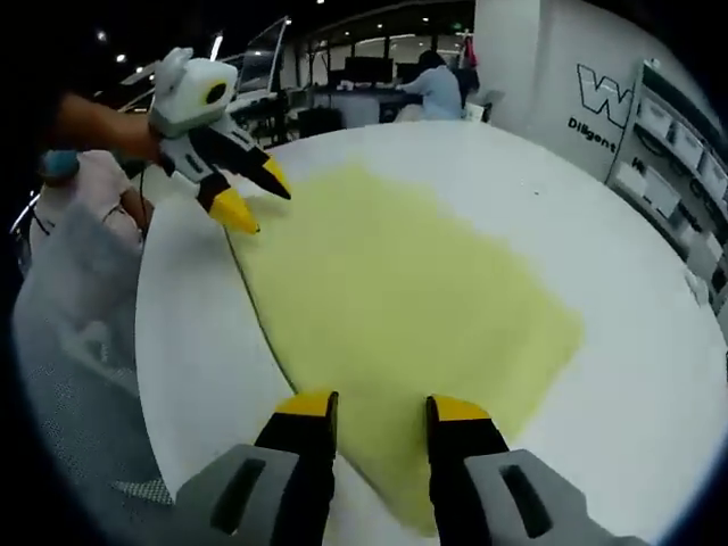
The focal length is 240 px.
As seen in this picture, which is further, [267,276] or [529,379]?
[267,276]

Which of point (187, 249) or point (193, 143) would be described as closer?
point (193, 143)

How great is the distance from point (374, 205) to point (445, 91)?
1979 millimetres

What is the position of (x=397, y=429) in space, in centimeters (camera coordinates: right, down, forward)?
(1.1, 8.3, 12.0)

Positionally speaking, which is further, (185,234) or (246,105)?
(246,105)

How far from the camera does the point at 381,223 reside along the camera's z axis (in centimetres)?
24.3

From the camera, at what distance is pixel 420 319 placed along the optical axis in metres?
0.17

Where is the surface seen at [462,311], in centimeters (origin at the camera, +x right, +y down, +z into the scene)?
(6.4, 2.0, 17.5)

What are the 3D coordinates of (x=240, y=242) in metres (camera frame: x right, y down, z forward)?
(-0.147, -0.045, 0.226)

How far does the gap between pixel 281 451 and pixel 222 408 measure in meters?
0.10

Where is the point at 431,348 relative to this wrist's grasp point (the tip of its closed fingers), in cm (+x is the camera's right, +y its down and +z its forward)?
(2.5, -1.2, 2.8)

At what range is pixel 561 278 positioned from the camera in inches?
8.00

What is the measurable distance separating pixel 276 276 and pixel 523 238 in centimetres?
26.6

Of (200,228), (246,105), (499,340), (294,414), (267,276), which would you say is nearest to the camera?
(294,414)

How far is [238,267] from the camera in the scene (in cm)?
20.6

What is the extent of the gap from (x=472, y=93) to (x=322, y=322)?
266.8 cm

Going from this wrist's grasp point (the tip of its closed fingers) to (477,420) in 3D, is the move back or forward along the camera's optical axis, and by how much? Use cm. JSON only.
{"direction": "back", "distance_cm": 4.5}

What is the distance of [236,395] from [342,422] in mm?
74

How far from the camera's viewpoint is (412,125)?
0.59 metres

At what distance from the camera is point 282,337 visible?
0.16 m

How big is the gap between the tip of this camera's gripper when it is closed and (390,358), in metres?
0.03

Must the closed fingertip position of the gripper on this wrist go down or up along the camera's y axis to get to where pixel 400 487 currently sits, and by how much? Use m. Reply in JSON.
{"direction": "down", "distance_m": 0.056}

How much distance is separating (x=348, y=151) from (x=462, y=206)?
0.26 metres

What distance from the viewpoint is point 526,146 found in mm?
604

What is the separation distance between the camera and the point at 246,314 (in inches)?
6.67

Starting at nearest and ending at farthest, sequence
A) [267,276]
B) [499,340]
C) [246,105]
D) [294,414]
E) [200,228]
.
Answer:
[294,414], [499,340], [267,276], [200,228], [246,105]

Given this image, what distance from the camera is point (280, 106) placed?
570 millimetres
